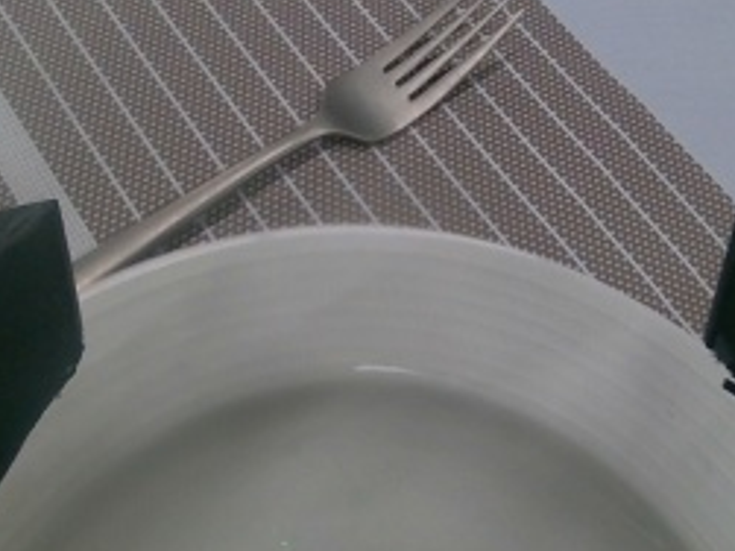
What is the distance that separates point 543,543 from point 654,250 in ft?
0.282

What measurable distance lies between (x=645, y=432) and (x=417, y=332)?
0.164 feet

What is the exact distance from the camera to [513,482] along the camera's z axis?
136mm

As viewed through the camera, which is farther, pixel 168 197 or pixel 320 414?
pixel 168 197

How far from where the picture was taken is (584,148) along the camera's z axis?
7.28 inches

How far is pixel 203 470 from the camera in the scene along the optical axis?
128 mm

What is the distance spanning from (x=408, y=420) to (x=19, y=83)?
0.137 metres

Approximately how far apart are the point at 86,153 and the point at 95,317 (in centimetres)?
6.7

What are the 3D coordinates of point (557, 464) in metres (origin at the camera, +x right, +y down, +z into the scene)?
(0.039, 0.039, 0.132)

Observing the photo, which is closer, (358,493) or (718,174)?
(358,493)

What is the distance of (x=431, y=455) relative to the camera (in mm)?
137

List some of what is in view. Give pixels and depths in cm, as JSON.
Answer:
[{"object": "metal fork", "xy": [349, 112], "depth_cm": 17.7}, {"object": "white plate", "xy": [390, 487], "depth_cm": 13.8}]

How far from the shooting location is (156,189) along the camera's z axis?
16.5cm

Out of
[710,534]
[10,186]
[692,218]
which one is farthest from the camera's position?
[692,218]

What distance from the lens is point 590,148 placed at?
0.607 ft

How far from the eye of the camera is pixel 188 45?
181mm

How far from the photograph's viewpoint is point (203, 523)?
130 millimetres

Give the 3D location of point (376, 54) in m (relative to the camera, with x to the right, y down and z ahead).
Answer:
(0.002, -0.064, 0.186)
